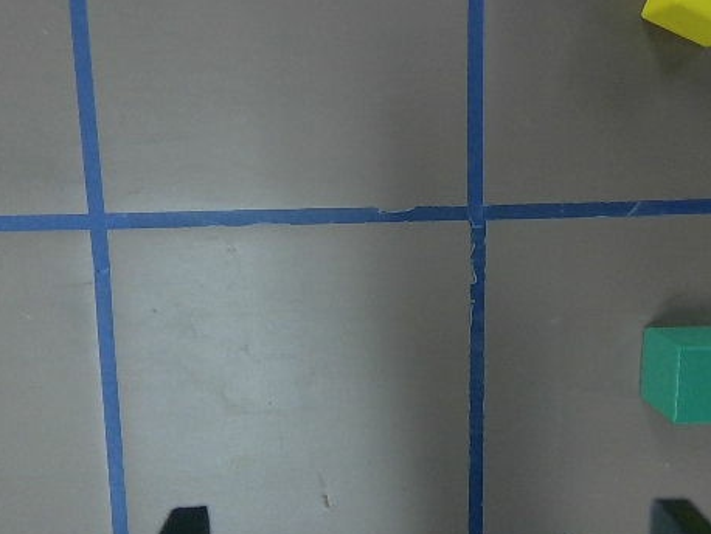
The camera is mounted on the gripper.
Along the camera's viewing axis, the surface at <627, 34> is 446 mm out.
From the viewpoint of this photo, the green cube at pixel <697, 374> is 435 mm away.
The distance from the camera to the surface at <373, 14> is 440 mm.
